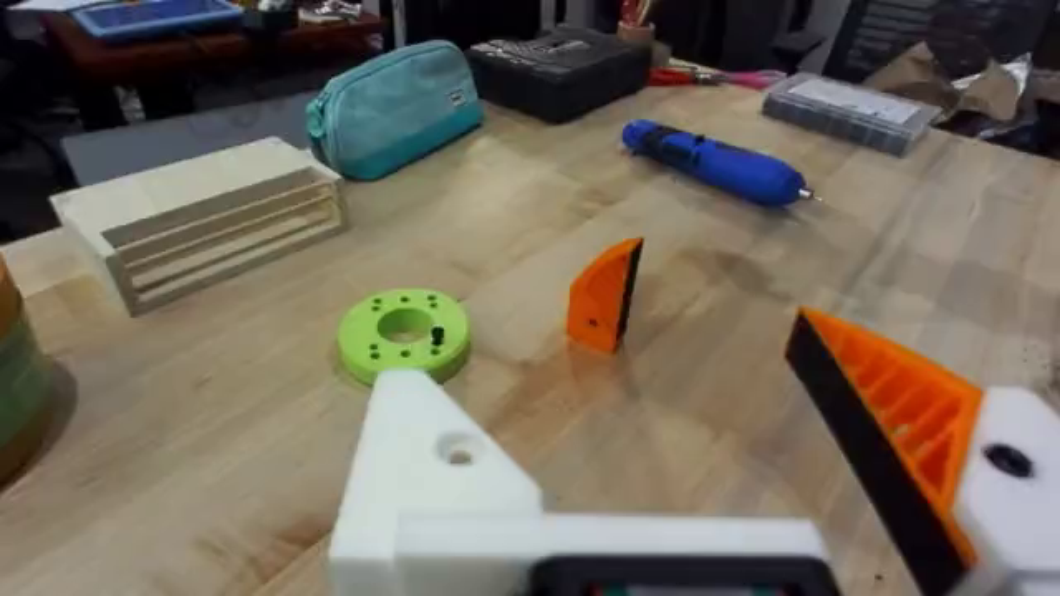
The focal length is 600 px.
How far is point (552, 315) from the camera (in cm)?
45.8
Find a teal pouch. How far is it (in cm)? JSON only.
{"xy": [399, 105], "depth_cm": 62.8}
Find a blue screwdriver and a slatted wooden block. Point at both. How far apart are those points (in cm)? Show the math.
Blue screwdriver: pixel (746, 173), depth ≈ 60.1 cm
Slatted wooden block: pixel (174, 225), depth ≈ 45.7 cm
Difference across the image ≈ 49.1 cm
Depth difference = 60.1 - 45.7 = 14.4 cm
Total distance = sqrt(difference across the image^2 + depth difference^2) = sqrt(49.1^2 + 14.4^2) = 51.2 cm
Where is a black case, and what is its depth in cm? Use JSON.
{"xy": [565, 73], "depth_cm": 73.7}
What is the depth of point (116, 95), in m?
2.38
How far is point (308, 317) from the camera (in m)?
0.44
